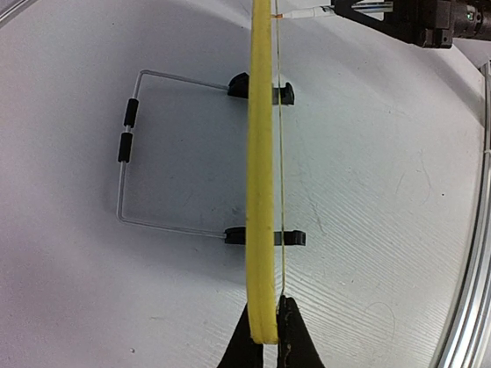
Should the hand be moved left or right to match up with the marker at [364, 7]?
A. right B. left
A.
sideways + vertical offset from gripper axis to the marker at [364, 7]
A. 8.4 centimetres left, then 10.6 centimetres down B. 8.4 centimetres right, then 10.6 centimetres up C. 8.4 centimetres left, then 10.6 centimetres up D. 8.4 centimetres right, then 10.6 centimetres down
B.
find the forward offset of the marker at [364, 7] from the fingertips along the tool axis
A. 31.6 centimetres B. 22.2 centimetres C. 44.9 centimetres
B.
